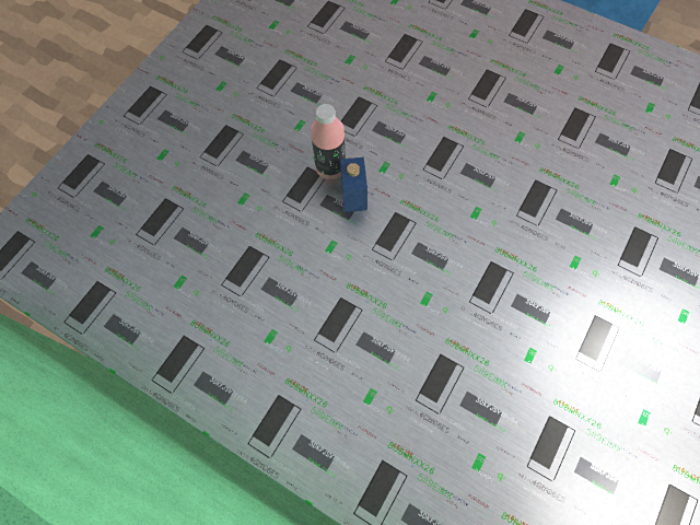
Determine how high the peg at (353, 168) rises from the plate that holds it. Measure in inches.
0.3
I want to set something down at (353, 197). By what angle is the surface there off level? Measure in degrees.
90
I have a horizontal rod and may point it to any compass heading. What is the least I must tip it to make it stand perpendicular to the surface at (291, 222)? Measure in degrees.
90
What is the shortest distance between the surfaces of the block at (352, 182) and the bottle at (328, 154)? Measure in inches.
0.4
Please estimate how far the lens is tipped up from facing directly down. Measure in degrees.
23
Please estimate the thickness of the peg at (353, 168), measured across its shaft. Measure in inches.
0.8
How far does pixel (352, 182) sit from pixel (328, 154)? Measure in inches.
2.6
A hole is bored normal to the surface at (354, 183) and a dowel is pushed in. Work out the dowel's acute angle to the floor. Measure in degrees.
89
